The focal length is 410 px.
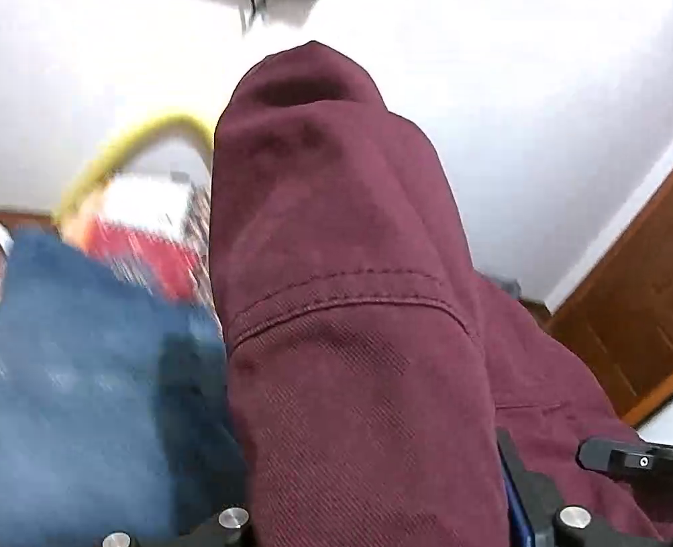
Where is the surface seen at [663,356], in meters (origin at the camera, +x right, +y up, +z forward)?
(1.531, -0.340, 1.471)

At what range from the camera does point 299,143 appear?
0.426 feet

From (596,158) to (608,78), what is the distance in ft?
1.347

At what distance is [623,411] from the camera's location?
1.595 m

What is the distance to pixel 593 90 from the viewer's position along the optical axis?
1.319 metres

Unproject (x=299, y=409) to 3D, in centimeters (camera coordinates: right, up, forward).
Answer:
(-0.9, -2.9, 8.6)

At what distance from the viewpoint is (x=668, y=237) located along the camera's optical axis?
5.073ft

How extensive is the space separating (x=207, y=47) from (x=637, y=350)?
2177mm

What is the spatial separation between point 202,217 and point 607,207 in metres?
2.012

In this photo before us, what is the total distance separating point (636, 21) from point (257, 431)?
74.12 inches

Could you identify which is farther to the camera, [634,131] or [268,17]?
[634,131]

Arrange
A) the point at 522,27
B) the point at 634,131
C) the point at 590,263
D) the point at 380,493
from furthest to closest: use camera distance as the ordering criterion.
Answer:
the point at 590,263 > the point at 634,131 > the point at 522,27 > the point at 380,493

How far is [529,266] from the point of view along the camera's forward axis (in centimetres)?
198.1

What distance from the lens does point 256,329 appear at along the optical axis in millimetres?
101

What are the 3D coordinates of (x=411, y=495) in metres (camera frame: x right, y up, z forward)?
(0.014, -0.043, 0.070)

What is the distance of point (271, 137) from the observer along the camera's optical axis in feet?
0.443

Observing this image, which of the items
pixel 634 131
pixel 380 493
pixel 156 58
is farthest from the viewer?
pixel 634 131

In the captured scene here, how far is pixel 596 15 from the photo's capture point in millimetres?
1087

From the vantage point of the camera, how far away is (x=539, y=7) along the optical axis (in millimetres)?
1066

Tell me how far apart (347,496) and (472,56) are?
1.417 m

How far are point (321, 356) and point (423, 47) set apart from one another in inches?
51.59

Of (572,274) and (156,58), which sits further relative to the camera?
(572,274)

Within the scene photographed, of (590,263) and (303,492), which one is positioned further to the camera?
(590,263)
